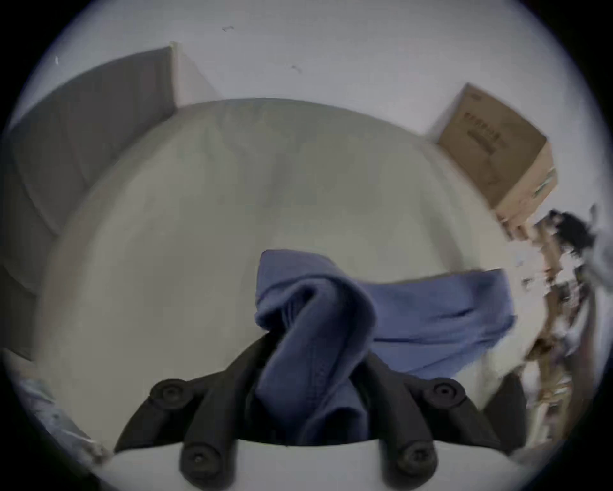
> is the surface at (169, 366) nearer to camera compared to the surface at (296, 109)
yes
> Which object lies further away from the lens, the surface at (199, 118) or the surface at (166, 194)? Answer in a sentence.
Looking at the surface at (199, 118) and the surface at (166, 194), the one further back is the surface at (199, 118).
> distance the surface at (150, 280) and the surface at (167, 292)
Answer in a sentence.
A straight line from the surface at (150, 280) to the surface at (167, 292) would be 3 cm long.
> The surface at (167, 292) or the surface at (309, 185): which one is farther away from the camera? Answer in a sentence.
Between the surface at (309, 185) and the surface at (167, 292), the one that lies farther from the camera is the surface at (309, 185).
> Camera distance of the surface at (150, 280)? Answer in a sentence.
The scene depth at the surface at (150, 280) is 16 cm.
